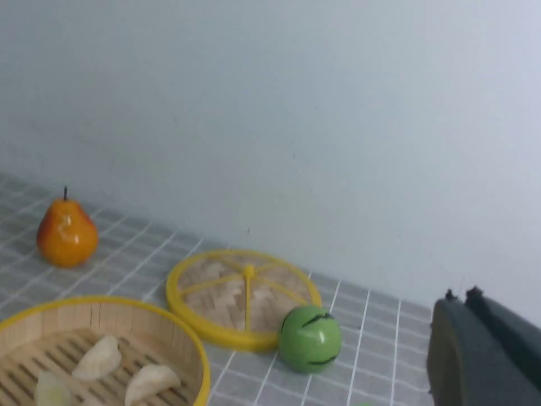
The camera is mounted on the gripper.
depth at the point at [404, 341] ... 0.702 metres.
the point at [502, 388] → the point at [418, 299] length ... 0.749 metres.
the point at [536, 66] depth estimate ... 0.642 metres.
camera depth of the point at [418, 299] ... 0.794 metres.
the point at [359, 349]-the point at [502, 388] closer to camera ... The point at [502, 388].
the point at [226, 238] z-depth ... 0.854 metres.
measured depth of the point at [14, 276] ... 0.697 metres.
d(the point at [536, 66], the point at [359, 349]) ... 0.419 metres.
